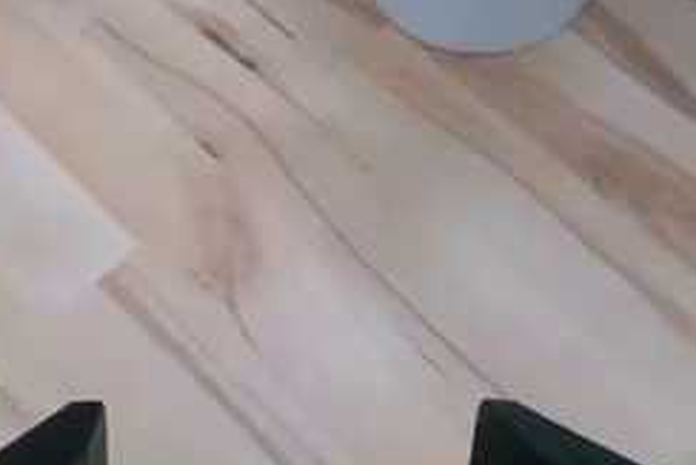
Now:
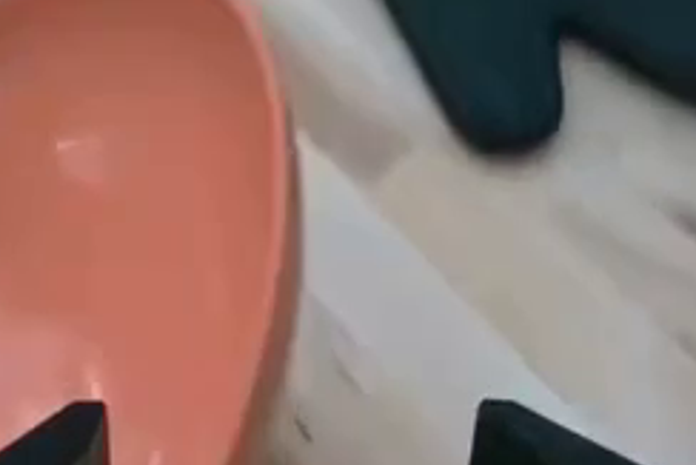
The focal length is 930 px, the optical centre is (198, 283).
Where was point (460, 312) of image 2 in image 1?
[3, 124]
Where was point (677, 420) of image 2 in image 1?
[193, 211]
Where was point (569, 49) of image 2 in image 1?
out of view
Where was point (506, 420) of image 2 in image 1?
on the gripper
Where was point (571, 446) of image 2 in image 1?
on the gripper
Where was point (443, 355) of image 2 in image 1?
out of view
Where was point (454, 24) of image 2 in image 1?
out of view
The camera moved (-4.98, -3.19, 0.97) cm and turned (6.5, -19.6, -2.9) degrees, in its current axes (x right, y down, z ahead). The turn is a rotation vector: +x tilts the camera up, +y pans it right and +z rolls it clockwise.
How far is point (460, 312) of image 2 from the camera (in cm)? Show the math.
Match in image 1: (3, 124)
Lens distortion: small
Without the rotation = (3, 124) rotated by (-6.5, 19.6, 2.9) degrees = (331, 232)
Parallax in x = 331 - 460 = -129 px
Pixels from centre = 331 - 198 = 133 px
Depth = (focal length * move right - pixels from centre * move ahead) / parallax = (930 * (-4.98) - 133 * 0.97) / (-129) = (-4631.4 - 129.01) / (-129) = -4760.41 / (-129) = 36.9 cm
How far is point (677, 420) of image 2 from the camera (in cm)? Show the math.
Match in image 1: (193, 211)
Lens distortion: small
Without the rotation = (193, 211) rotated by (-6.5, 19.6, 2.9) degrees = (525, 325)
Parallax in x = 525 - 677 = -152 px
Pixels from centre = 525 - 198 = 327 px
Depth = (focal length * move right - pixels from centre * move ahead) / parallax = (930 * (-4.98) - 327 * 0.97) / (-152) = (-4631.4 - 317.19) / (-152) = -4948.59 / (-152) = 32.6 cm
